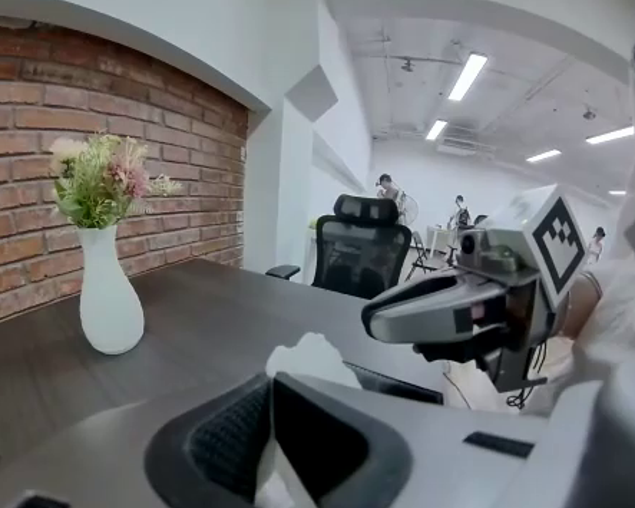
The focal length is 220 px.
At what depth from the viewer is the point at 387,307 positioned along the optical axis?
0.546 ft

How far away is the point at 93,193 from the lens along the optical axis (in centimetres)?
16.5

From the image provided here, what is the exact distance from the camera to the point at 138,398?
0.174 meters

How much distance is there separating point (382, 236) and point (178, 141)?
1.044 meters

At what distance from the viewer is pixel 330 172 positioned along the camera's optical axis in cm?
256.5

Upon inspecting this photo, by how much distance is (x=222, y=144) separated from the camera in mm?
807

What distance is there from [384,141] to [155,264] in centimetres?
569.9

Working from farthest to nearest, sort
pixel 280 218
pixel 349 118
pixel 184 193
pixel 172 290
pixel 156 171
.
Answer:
pixel 349 118 > pixel 280 218 > pixel 184 193 > pixel 156 171 > pixel 172 290

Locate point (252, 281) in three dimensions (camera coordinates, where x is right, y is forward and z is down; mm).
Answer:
(-189, 615, 83)

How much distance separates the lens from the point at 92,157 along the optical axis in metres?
0.156

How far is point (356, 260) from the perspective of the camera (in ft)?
3.907

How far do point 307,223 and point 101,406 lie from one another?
1.303 meters

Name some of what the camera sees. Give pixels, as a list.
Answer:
- tissue [287, 492]

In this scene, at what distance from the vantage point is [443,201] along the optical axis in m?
4.927

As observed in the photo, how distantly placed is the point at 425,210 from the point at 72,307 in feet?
18.952

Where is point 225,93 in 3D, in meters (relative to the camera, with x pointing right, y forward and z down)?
(-0.327, 0.705, -0.644)

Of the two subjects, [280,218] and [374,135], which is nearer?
[280,218]
